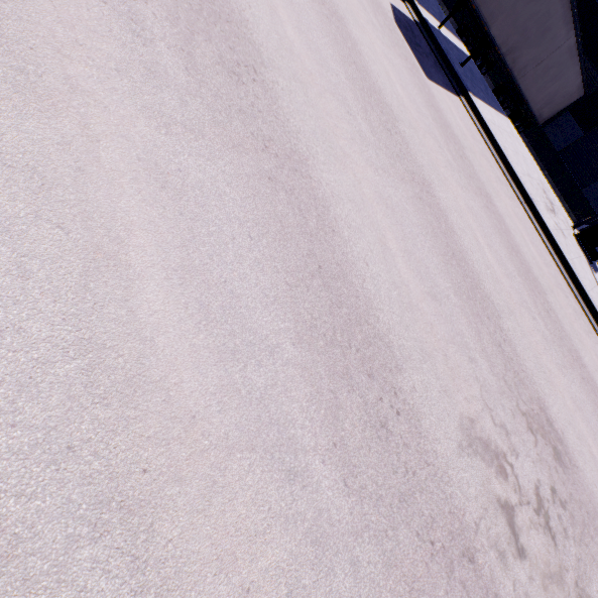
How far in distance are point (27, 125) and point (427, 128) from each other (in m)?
8.78

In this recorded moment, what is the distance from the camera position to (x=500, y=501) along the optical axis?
13.4 ft

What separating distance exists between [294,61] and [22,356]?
20.2 ft

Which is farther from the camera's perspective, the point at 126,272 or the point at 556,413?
the point at 556,413

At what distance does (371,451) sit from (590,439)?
256 inches

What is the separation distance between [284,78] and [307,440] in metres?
5.49

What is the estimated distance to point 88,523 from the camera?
190 cm

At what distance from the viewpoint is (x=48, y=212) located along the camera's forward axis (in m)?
2.50

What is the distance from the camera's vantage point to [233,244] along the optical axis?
336 centimetres

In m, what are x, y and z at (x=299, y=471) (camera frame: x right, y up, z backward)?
(0.01, -1.49, -2.74)

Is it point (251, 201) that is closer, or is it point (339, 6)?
point (251, 201)

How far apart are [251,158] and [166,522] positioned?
3.77 m

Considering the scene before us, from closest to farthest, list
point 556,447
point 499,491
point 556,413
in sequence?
point 499,491 → point 556,447 → point 556,413

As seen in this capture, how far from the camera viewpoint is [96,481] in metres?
2.00

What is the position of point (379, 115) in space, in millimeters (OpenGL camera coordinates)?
(1776, 3996, -7091)

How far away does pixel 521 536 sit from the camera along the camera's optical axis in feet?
13.2

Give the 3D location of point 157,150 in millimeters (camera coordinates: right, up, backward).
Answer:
(-1405, 1478, -3312)

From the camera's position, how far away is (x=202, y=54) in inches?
172

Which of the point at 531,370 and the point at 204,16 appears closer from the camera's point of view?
the point at 204,16

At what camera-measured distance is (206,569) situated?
2.11 meters

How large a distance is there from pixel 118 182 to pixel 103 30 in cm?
198

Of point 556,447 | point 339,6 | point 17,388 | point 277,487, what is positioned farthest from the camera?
point 339,6

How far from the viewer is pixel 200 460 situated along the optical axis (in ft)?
7.75
